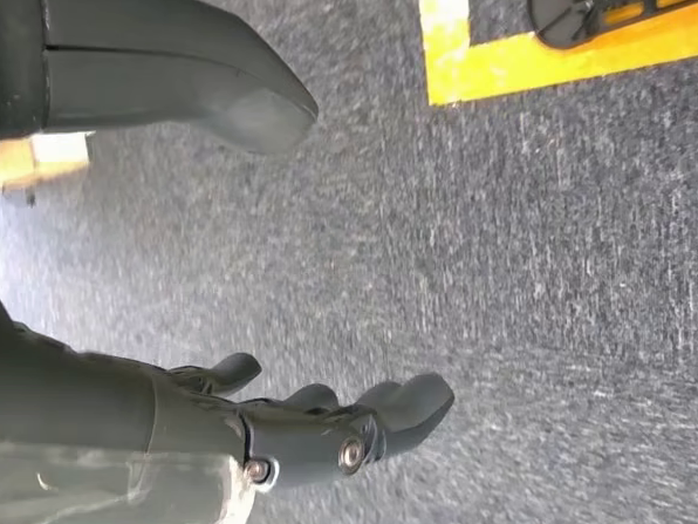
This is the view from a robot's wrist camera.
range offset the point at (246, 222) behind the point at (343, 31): 254 mm.
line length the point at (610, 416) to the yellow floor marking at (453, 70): 495 mm.
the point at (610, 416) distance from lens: 665 mm.
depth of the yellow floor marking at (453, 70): 694 mm.
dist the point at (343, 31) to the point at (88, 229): 1140 mm.
